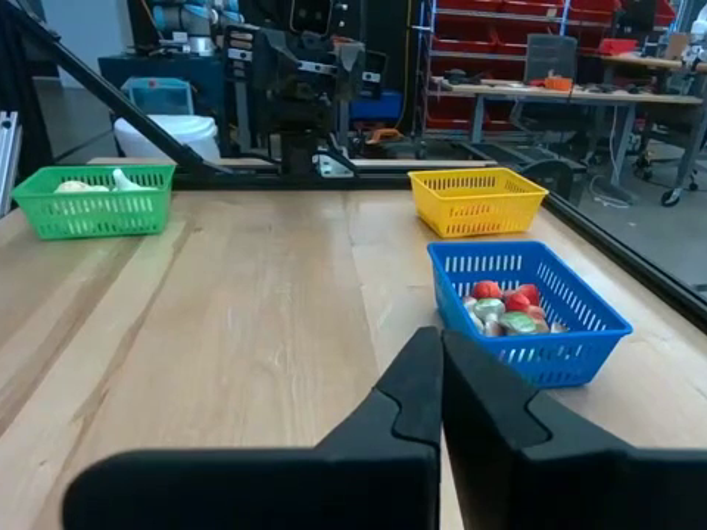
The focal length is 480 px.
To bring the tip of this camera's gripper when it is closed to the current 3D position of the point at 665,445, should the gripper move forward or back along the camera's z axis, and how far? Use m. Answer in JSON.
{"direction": "forward", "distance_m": 0.181}

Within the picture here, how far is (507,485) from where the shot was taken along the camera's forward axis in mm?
59

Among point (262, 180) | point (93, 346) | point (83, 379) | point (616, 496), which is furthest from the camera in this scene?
point (262, 180)

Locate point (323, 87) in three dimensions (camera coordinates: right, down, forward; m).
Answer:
(-0.034, -0.206, 0.560)

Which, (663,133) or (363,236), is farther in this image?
(663,133)

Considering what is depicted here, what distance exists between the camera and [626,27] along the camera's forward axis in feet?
12.952

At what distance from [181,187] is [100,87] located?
0.162 meters

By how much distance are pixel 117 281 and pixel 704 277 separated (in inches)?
107.34

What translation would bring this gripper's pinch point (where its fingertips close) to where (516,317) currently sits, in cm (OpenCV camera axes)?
(10.7, 2.2, 25.5)

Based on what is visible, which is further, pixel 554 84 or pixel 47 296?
pixel 554 84

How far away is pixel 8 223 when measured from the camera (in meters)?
0.605

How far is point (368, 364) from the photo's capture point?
0.365m

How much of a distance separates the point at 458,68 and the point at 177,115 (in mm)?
2586

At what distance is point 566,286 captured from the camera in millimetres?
384

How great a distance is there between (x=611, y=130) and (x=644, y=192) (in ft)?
1.827

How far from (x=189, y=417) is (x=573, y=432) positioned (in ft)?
0.979

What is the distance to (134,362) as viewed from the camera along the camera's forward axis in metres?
0.366

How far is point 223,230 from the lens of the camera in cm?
59.4

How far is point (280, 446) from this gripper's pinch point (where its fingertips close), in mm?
217

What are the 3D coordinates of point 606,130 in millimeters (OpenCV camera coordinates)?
(2023, -1080, 3654)

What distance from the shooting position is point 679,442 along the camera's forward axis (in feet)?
0.954

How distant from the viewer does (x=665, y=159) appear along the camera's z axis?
4.015m

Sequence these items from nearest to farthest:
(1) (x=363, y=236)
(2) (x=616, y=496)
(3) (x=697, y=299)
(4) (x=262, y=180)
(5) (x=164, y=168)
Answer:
(2) (x=616, y=496) → (3) (x=697, y=299) → (1) (x=363, y=236) → (5) (x=164, y=168) → (4) (x=262, y=180)

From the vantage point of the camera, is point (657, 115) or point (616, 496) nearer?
point (616, 496)

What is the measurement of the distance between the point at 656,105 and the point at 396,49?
6.886 feet

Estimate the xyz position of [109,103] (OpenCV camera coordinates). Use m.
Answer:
(-0.329, -0.220, 0.678)

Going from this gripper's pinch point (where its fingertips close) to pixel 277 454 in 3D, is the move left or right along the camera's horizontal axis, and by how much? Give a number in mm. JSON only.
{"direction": "left", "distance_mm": 26}
